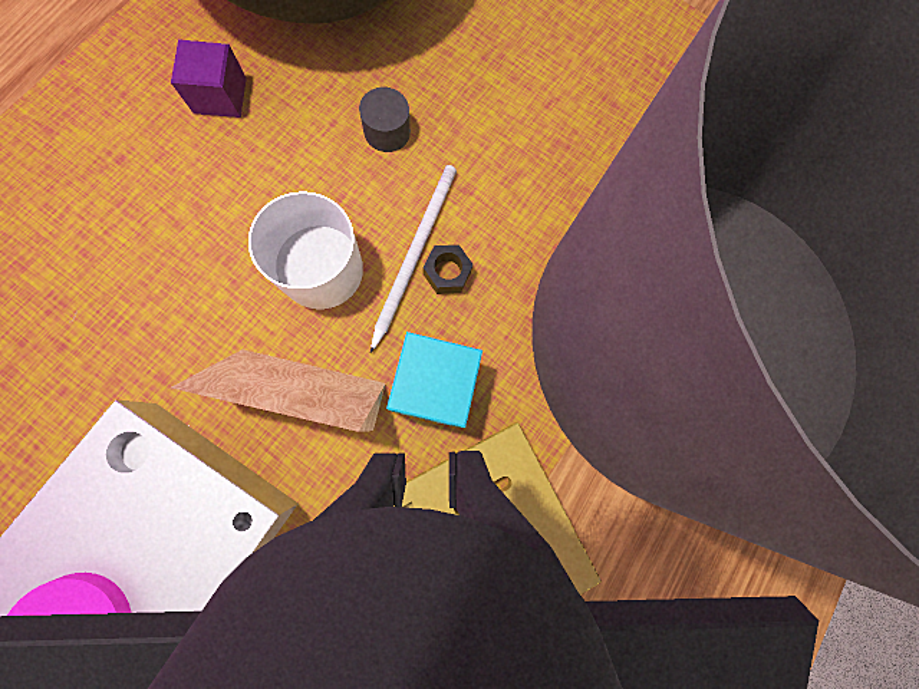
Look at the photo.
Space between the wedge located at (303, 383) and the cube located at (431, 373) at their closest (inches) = 0.3
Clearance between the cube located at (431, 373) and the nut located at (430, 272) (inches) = 1.4
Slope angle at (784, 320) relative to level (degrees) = 0
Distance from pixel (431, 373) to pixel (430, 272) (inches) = 2.7
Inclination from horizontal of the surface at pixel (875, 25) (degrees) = 89
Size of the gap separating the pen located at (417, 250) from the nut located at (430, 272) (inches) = 0.2
